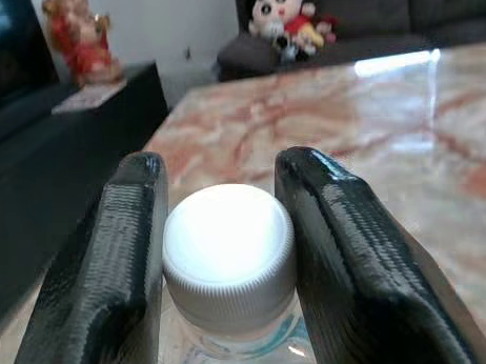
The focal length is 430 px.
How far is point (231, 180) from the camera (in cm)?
42.4
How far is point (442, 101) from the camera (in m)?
0.479
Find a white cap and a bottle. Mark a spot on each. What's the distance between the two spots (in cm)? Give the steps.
White cap: at (229, 257), depth ≈ 7.9 cm
Bottle: at (239, 332), depth ≈ 8.0 cm
Gap across the image ≈ 1.5 cm
Depth gap = 8.0 − 7.9 = 0.1 cm
Total distance = √(gap across the image² + depth gap²) = √(1.5² + 0.1²) = 1.5 cm
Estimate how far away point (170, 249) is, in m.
0.083
